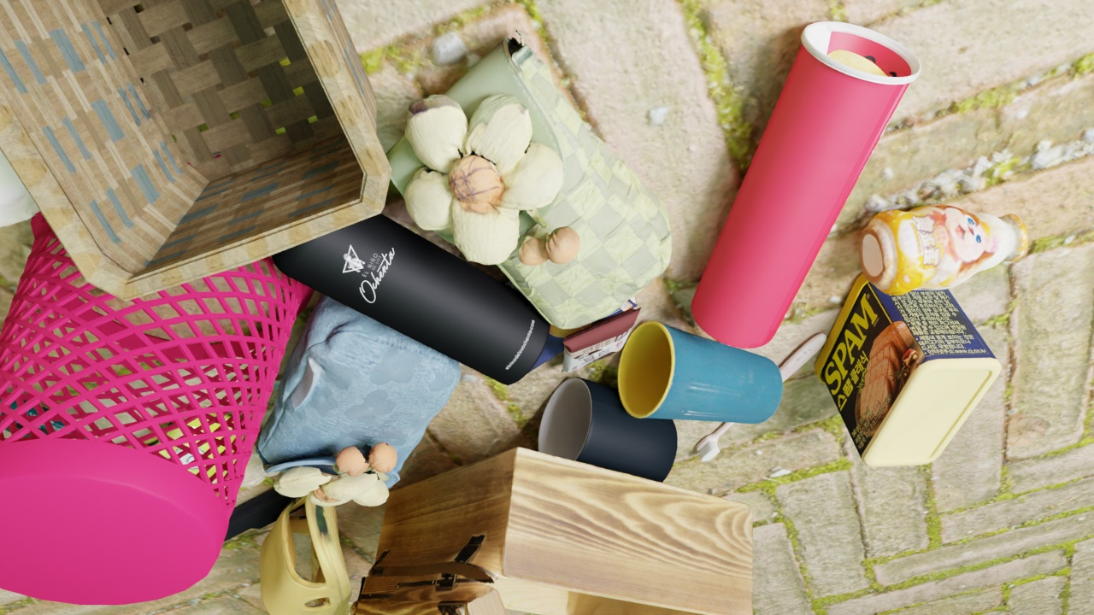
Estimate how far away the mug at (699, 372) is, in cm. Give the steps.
Endpoints: (617, 370), (782, 379)
True span ≈ 13.7 cm
Span in pixels = √((782 - 617)² + (379 - 370)²) = 165 px
Focal length ≈ 780 px
Distance from the camera = focal length · true span / span in pixels = 780 · 13.7 / 165 = 64.8 cm
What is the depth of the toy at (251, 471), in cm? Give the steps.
Endpoints: (161, 451), (265, 480)
True span ≈ 9.3 cm
Span in pixels = √((265 - 161)² + (480 - 451)²) = 108 px
Distance from the camera = focal length · true span / span in pixels = 780 · 9.3 / 108 = 67.2 cm
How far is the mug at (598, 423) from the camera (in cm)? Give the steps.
Endpoints: (543, 411), (677, 444)
True span ≈ 12.2 cm
Span in pixels = √((677 - 543)² + (444 - 411)²) = 138 px
Distance from the camera = focal length · true span / span in pixels = 780 · 12.2 / 138 = 69.0 cm
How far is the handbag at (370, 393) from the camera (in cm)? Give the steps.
Endpoints: (365, 315), (282, 481)
True span ≈ 13.8 cm
Span in pixels = √((365 - 282)² + (481 - 315)²) = 186 px
Distance from the camera = focal length · true span / span in pixels = 780 · 13.8 / 186 = 57.9 cm
